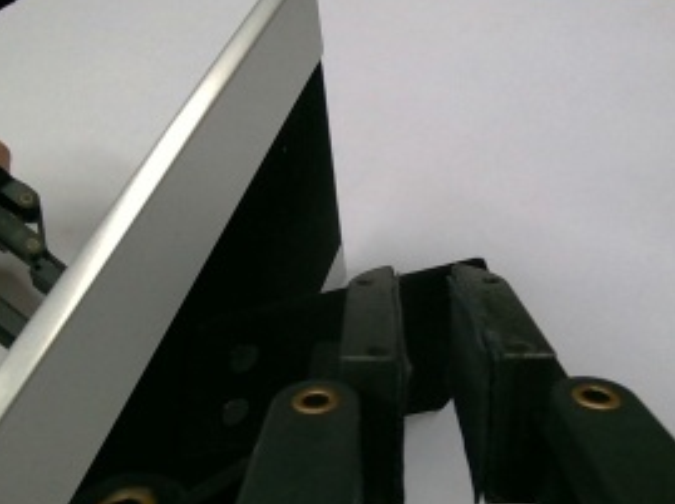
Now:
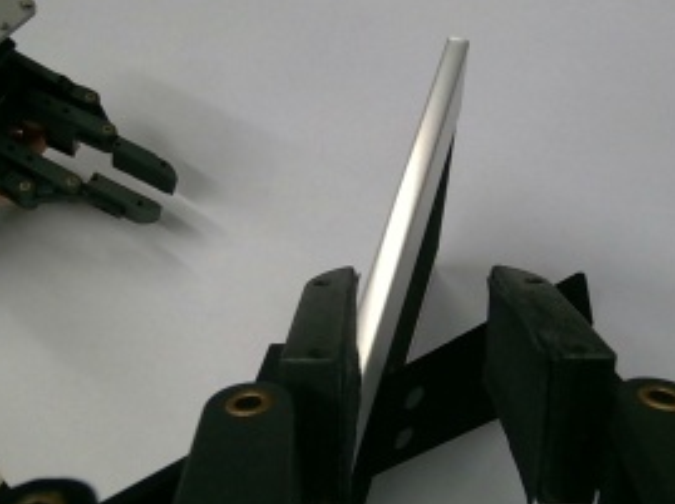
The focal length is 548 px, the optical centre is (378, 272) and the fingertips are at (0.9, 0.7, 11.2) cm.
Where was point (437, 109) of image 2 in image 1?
[254, 29]
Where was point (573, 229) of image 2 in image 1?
[490, 231]
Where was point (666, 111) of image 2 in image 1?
[589, 121]
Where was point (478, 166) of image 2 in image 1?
[400, 173]
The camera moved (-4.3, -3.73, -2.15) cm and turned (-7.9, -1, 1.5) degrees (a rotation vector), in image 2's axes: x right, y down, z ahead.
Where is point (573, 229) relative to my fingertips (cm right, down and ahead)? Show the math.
Match in image 1: (490, 231)
Lens distortion: small
With the camera's turn undone = (490, 231) rotated by (7.9, 1, -1.5) degrees = (500, 150)
Parallax in y = 150 - 229 = -79 px
Pixels from centre = 150 - 272 = -122 px
Depth = (focal length × move down - pixels from centre × move ahead) / parallax = (548 × (-3.73) - (-122) × (-2.15)) / (-79) = (-2044.04 - 262.3) / (-79) = -2306.34 / (-79) = 29.2 cm
Right of the camera = (x - centre x) × depth / focal length = (573 - 378) × 29.2 / 548 = 10.4 cm
Down from the camera = (y - centre y) × depth / focal length = (229 - 272) × 29.2 / 548 = -2.3 cm
Offset = (right, down, depth) - fingertips = (10.4, -2.3, 29.2) - (0.9, 0.7, 11.2) = (9.5, -3.0, 18.0) cm
Between the fingers? no
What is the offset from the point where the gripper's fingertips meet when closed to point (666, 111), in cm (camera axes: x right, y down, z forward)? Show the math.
Match in image 1: (589, 121)
Lens distortion: small
With the camera's turn undone = (589, 121) rotated by (7.9, 1, -1.5) degrees = (606, 28)
Parallax in y = 28 - 111 = -83 px
Pixels from centre = 28 - 272 = -244 px
Depth = (focal length × move down - pixels from centre × move ahead) / parallax = (548 × (-3.73) - (-244) × (-2.15)) / (-83) = (-2044.04 - 524.6) / (-83) = -2568.64 / (-83) = 30.9 cm
Right of the camera ≈ 16.4 cm
Down from the camera ≈ -9.2 cm
Offset = (right, down, depth) - fingertips = (16.4, -9.2, 30.9) - (0.9, 0.7, 11.2) = (15.5, -9.9, 19.7) cm
Between the fingers? no
